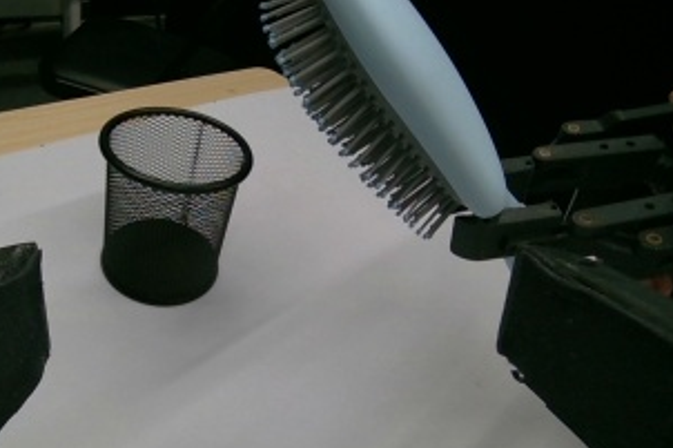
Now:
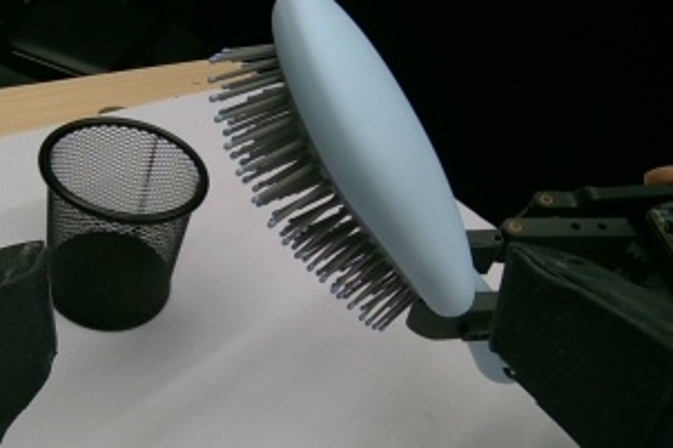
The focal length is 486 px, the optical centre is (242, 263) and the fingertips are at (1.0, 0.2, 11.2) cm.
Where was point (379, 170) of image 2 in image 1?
[416, 81]
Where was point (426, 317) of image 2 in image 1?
[468, 234]
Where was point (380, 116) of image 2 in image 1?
[413, 38]
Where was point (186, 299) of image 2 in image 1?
[234, 275]
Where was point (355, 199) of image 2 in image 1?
[399, 106]
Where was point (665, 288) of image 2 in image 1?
out of view
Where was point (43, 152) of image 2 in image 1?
[102, 136]
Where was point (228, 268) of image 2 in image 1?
[272, 246]
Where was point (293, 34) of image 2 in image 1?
out of view
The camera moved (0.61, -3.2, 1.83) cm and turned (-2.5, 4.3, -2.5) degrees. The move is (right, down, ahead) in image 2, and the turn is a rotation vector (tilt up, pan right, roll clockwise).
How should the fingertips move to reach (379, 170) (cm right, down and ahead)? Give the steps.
Match in image 1: (416, 81)
Lens distortion: small
Without the rotation = (416, 81) rotated by (2.5, -4.3, 2.5) degrees = (387, 68)
Parallax in y = 68 - 170 = -102 px
Pixels from centre = 68 - 263 = -195 px
Depth = (focal length * move down - pixels from centre * move ahead) / parallax = (486 * (-3.2) - (-195) * 1.83) / (-102) = (-1555.2 - (-356.85)) / (-102) = -1198.35 / (-102) = 11.7 cm
Right of the camera = (x - centre x) * depth / focal length = (379 - 242) * 11.7 / 486 = 3.3 cm
Down from the camera = (y - centre y) * depth / focal length = (170 - 263) * 11.7 / 486 = -2.2 cm
Offset = (right, down, depth) - fingertips = (3.3, -2.2, 11.7) - (1.0, 0.2, 11.2) = (2.3, -2.4, 0.5) cm
If I closed now, would that point be between the fingertips? no
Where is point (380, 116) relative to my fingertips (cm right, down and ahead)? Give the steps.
Match in image 1: (413, 38)
Lens distortion: small
Without the rotation = (413, 38) rotated by (2.5, -4.3, 2.5) degrees = (386, 24)
Parallax in y = 24 - 116 = -92 px
Pixels from centre = 24 - 263 = -239 px
Depth = (focal length * move down - pixels from centre * move ahead) / parallax = (486 * (-3.2) - (-239) * 1.83) / (-92) = (-1555.2 - (-437.37)) / (-92) = -1117.83 / (-92) = 12.2 cm
Right of the camera = (x - centre x) * depth / focal length = (380 - 242) * 12.2 / 486 = 3.5 cm
Down from the camera = (y - centre y) * depth / focal length = (116 - 263) * 12.2 / 486 = -3.7 cm
Offset = (right, down, depth) - fingertips = (3.5, -3.7, 12.2) - (1.0, 0.2, 11.2) = (2.5, -3.9, 1.0) cm
If I closed now, would that point be between the fingertips? no
